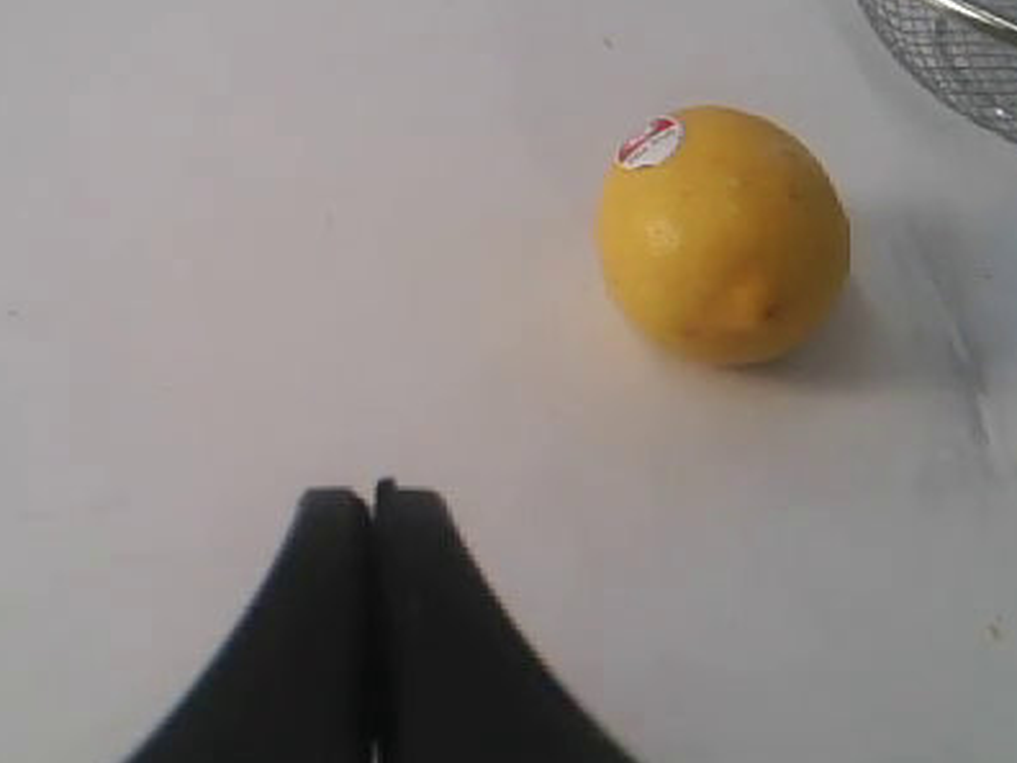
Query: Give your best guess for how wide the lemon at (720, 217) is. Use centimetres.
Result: 5.5 centimetres
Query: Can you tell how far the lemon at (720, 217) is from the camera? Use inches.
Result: Maybe 10.5 inches.
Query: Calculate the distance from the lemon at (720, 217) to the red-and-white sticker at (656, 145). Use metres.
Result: 0.026 metres
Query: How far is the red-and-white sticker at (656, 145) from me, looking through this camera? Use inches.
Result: Approximately 11.3 inches.
